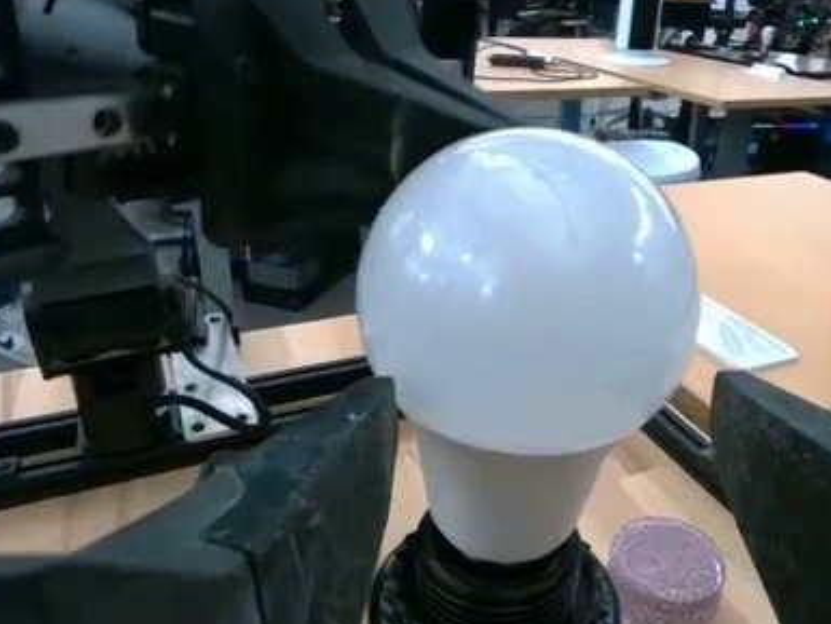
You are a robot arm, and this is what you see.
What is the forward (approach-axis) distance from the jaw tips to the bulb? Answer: Looks like 14 mm.
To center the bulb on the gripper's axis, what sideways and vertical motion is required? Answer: Approximately 4 mm left and 17 mm up.
